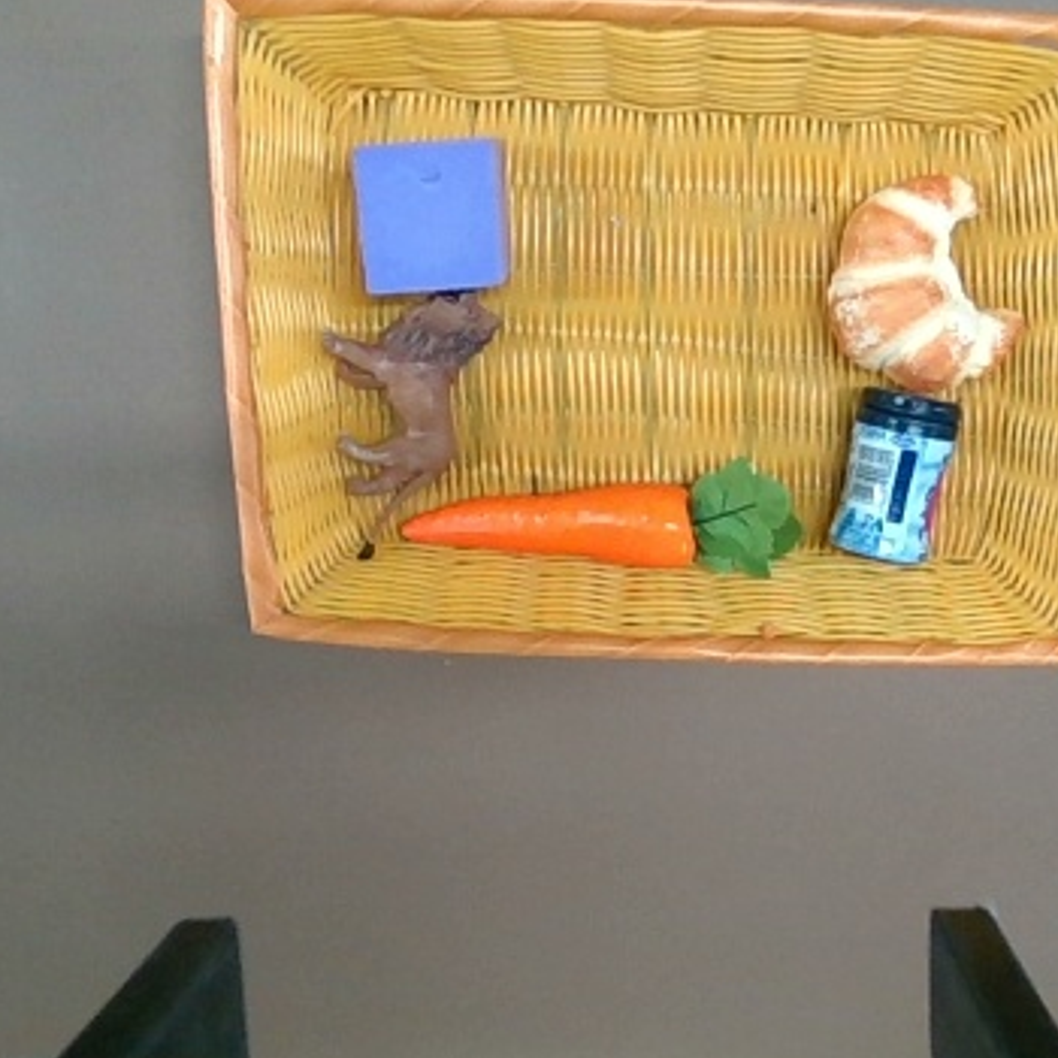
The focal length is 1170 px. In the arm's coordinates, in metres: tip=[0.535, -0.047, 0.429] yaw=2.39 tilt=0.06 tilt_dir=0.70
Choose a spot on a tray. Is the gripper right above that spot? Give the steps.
Tray: at (234, 318)
Where the gripper would land: (644, 484)
Offset right in the picture ≈ -0.173 m
Offset up in the picture ≈ 0.081 m
Picture right, in the arm's axes = (cos(yaw), sin(yaw)) = (cos(2.39), sin(2.39)) = (-0.731, 0.683)
Picture up, in the arm's axes = (-sin(yaw), cos(yaw)) = (-0.683, -0.731)
Move = offset right × picture right + offset up × picture up = -0.173 × (-0.731, 0.683) + 0.081 × (-0.683, -0.731) = (0.071, -0.177) m
Goal = tip + move = (0.535, -0.047) + (0.071, -0.177) = (0.606, -0.224) m
Distance to move = √(0.071² + (-0.177)²) = 0.191 m
Lined up (within 0.02 m)? 0.191 ≥ 0.02, so no
